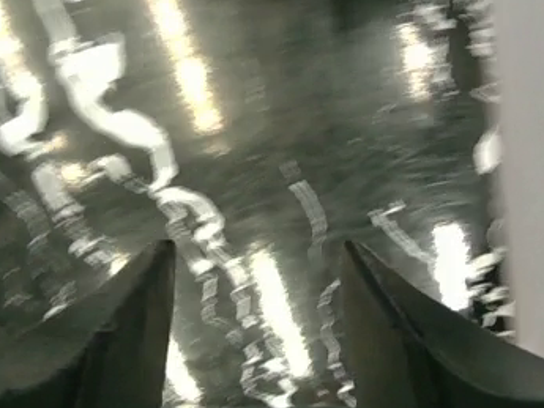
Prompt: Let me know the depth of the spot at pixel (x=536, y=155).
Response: I'd estimate 8.3 in.

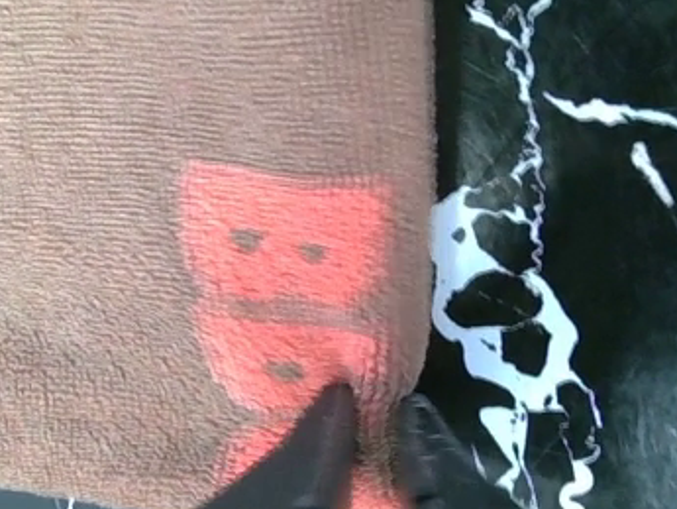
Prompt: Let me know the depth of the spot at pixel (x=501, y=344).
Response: I'd estimate 5.5 in.

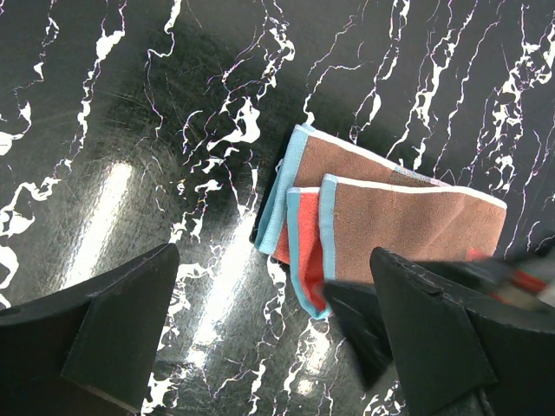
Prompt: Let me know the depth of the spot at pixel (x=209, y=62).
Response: I'd estimate 11.2 in.

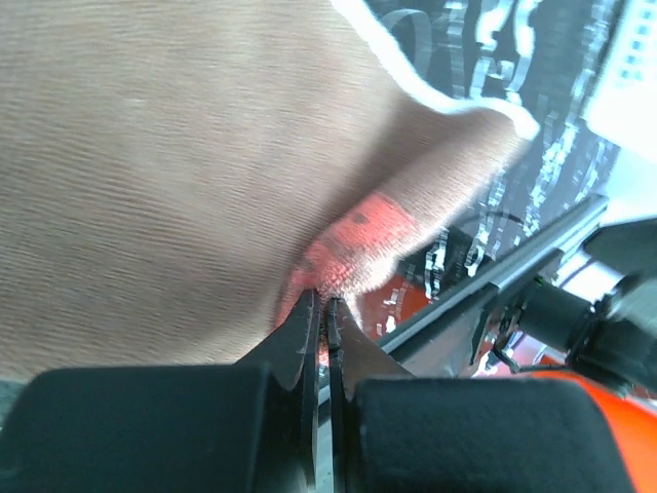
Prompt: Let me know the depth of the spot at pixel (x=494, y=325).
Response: I'd estimate 16.2 in.

